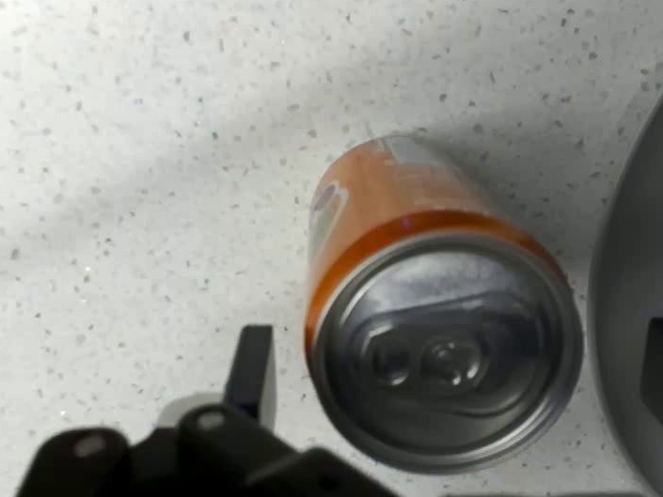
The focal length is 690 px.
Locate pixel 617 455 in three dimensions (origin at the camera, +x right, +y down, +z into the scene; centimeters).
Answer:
(11.1, 8.1, 26.5)

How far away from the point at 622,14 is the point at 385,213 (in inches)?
4.92

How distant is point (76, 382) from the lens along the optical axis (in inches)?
9.86

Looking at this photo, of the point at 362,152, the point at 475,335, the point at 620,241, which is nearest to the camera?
the point at 475,335

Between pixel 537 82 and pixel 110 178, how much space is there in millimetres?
142

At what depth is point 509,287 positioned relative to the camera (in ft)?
0.430

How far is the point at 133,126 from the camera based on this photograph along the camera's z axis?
0.222 meters

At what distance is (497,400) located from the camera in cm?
13.8

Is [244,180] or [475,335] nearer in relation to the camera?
[475,335]

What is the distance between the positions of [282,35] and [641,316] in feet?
0.506

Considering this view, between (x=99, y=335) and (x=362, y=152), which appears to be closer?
(x=362, y=152)

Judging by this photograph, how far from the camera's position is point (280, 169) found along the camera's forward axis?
228 millimetres

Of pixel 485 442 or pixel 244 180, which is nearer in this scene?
pixel 485 442

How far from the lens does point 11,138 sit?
22.2cm

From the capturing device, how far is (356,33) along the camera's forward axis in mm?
215

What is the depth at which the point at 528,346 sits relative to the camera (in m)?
0.134

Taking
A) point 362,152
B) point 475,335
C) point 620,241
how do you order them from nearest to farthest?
point 475,335 < point 362,152 < point 620,241

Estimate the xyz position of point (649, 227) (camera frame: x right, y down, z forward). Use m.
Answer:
(0.105, -0.007, 0.228)

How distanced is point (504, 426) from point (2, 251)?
179mm

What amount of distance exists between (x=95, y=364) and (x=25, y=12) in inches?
4.74

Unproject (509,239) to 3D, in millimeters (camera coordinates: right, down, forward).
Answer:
(34, -2, 131)

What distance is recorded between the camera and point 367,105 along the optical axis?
0.222 m

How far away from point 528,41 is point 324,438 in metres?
0.158
